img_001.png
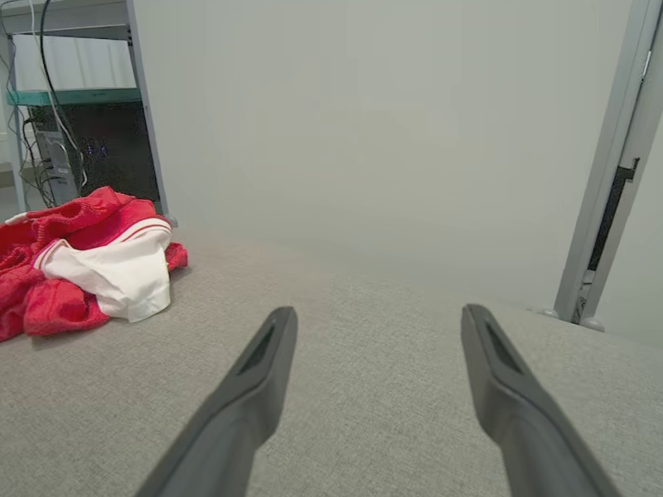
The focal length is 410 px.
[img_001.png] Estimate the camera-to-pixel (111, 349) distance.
344mm.
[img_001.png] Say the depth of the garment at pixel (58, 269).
382mm.
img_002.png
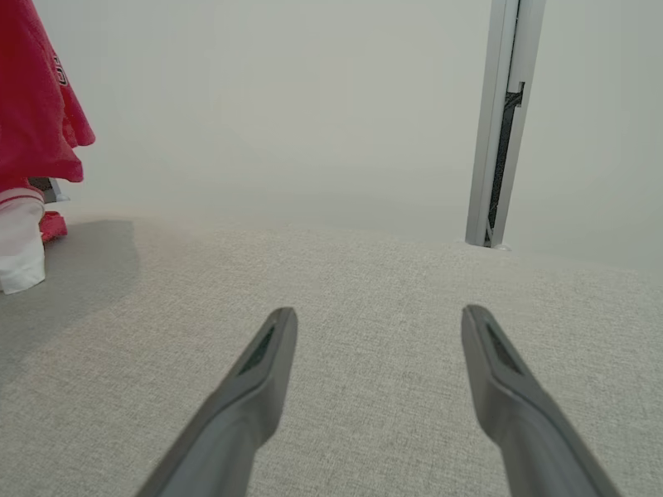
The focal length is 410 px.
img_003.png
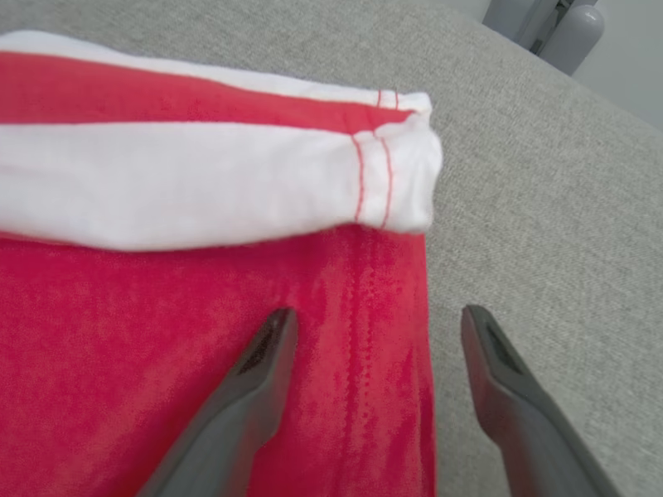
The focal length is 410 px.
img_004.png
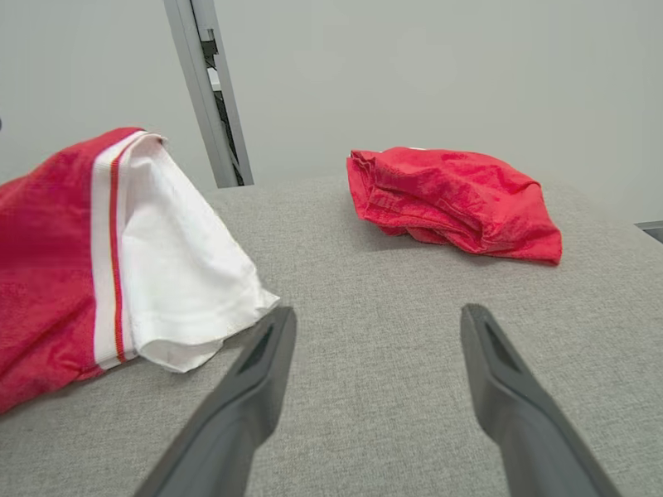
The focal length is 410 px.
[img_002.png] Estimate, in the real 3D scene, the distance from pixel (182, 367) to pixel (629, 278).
384mm.
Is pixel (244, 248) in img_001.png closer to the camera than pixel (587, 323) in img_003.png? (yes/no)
No.
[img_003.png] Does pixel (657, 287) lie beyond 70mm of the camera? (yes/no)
Yes.
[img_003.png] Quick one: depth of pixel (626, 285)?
129mm.
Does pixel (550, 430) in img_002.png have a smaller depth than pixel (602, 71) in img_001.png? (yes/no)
Yes.
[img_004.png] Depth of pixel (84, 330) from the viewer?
229mm.
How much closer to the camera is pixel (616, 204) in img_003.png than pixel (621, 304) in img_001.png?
470mm.
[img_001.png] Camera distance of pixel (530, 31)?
580mm.
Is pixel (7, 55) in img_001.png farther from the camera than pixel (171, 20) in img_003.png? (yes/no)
Yes.
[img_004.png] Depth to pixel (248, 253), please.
328mm.
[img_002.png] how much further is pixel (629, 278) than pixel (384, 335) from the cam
76mm.
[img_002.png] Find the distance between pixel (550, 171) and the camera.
628mm.
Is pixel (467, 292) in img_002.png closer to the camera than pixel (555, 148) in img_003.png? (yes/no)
No.
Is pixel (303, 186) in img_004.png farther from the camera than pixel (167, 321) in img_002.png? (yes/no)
Yes.
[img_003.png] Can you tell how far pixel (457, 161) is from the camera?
146mm.
